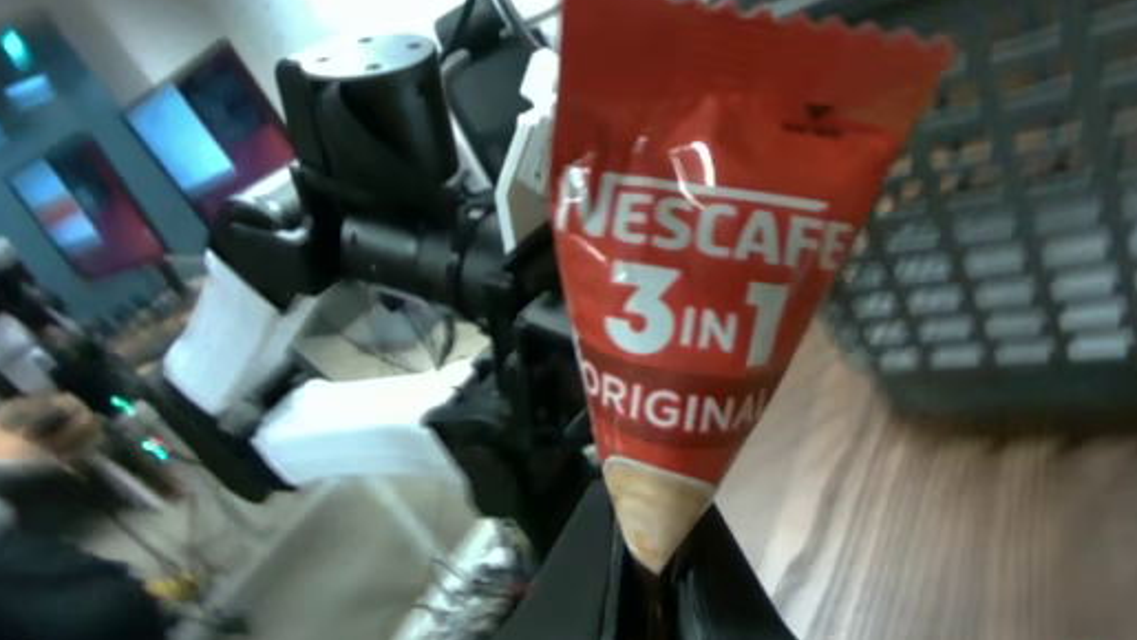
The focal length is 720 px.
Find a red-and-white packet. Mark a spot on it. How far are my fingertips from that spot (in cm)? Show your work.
Where the fingertips would meet: pixel (650, 516), depth ≈ 9.5 cm
Red-and-white packet: pixel (738, 115), depth ≈ 6.0 cm
Ahead = object depth − fingertip depth = 6.0 − 9.5 = -3.5 cm
Right of the fingertips ≈ 0.7 cm
Down from the fingertips ≈ -4.6 cm
Distance = √(ahead² + right² + down²) = √((-3.5)² + 0.7² + (-4.6)²) = 5.8 cm
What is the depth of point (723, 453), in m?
0.065
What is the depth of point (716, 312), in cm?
6.1
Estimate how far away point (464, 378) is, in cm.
41.2
